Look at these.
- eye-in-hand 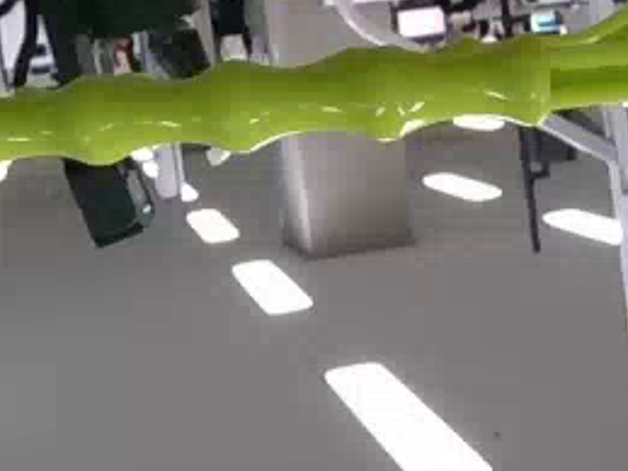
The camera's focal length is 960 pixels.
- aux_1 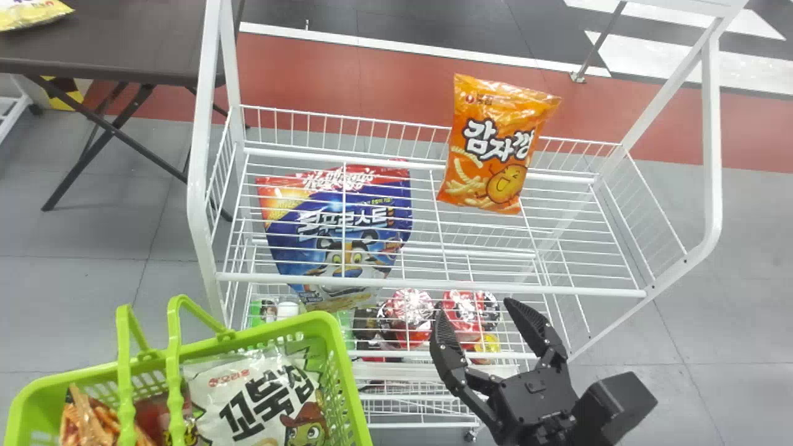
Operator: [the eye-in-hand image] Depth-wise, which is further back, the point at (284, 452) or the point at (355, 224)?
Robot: the point at (355, 224)
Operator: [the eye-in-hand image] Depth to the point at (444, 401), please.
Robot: approx. 383cm
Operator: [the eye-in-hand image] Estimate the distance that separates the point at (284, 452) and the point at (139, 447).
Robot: approx. 57cm
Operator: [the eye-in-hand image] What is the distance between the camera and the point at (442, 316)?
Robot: approx. 461cm
